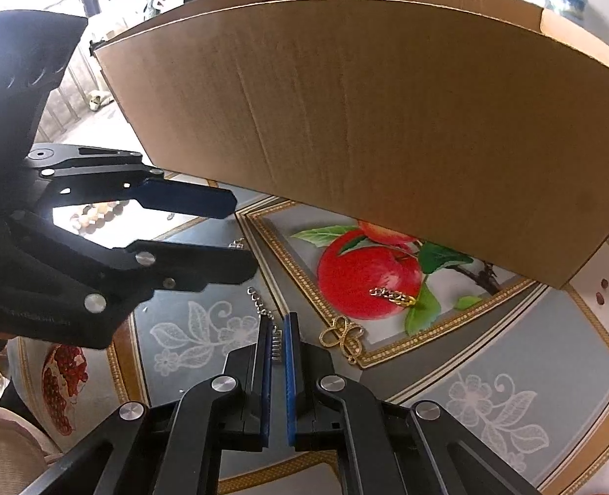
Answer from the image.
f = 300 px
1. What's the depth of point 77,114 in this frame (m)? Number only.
1.669
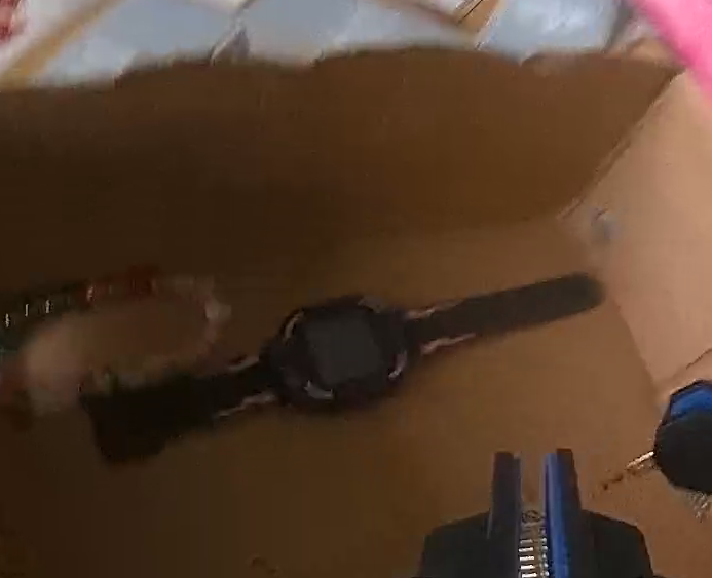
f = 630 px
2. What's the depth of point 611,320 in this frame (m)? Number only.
0.292
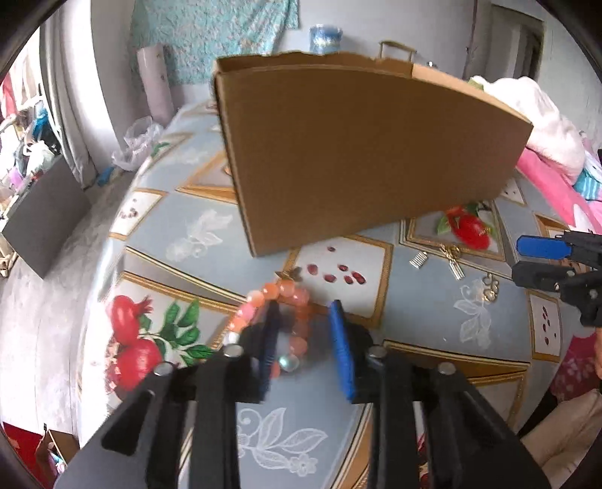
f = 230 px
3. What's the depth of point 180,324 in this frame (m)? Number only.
0.121
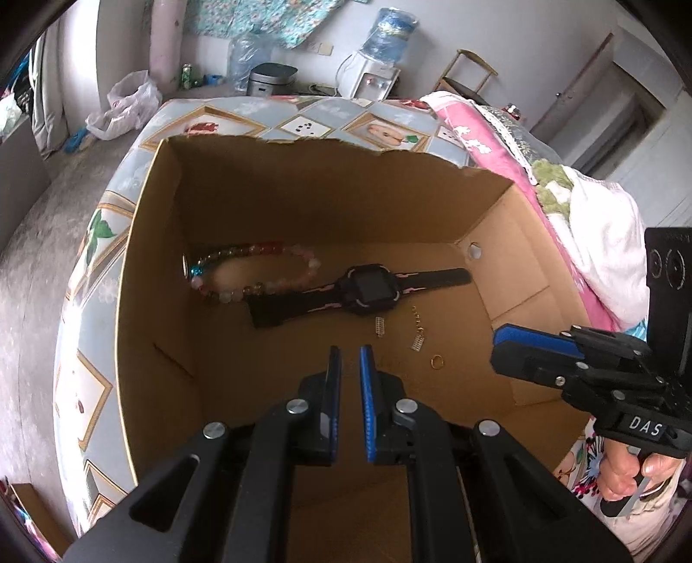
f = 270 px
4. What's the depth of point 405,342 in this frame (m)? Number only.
0.222
